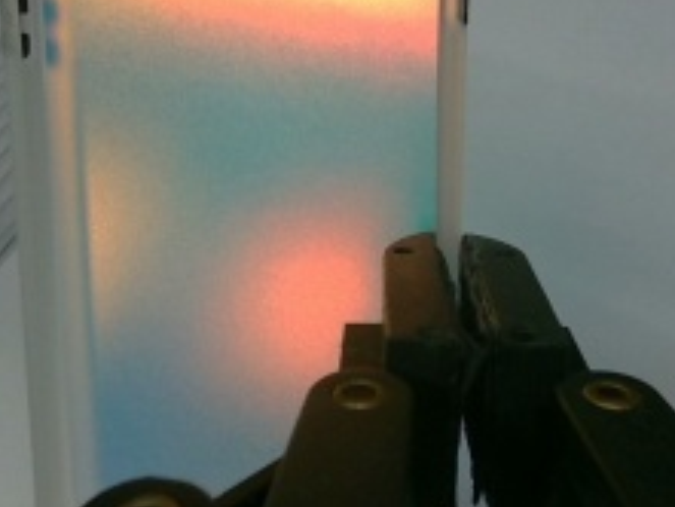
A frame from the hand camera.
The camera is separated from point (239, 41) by 88 millimeters.
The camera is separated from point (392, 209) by 89 millimeters.
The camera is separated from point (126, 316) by 96 millimeters.
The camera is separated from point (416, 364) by 74 millimeters.
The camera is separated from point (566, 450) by 67 millimeters.
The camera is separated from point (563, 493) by 68 millimeters.
